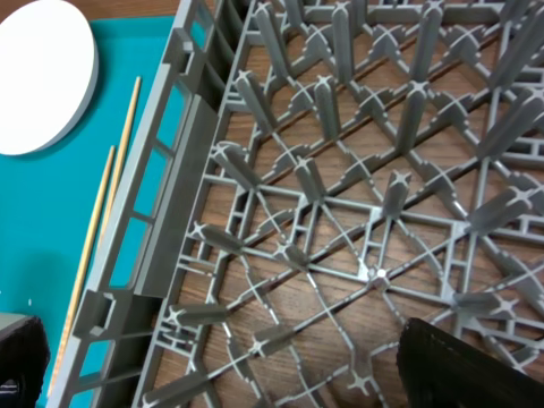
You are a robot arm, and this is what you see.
Question: What's the distance to the rack located at <373, 170> from the camera position (inches)? A rough figure will do. Answer in JSON.
Answer: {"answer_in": 11}

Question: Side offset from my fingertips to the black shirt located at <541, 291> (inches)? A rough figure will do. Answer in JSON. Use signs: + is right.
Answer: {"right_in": null}

